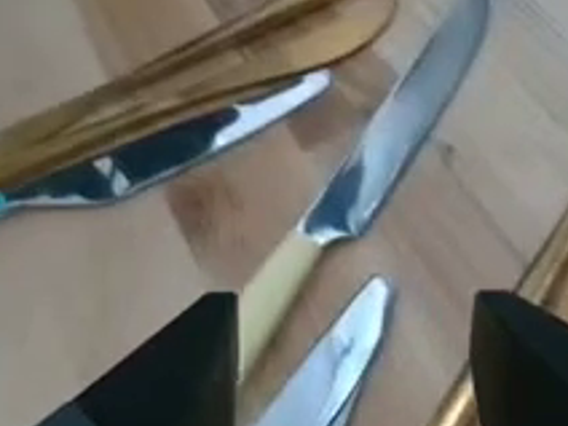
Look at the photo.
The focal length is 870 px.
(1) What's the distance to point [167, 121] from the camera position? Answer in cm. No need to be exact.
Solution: approx. 29 centimeters
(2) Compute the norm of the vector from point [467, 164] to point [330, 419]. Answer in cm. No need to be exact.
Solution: approx. 8 centimeters
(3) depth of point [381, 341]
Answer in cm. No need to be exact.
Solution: approx. 23 centimeters
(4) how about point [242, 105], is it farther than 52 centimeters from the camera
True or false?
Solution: false
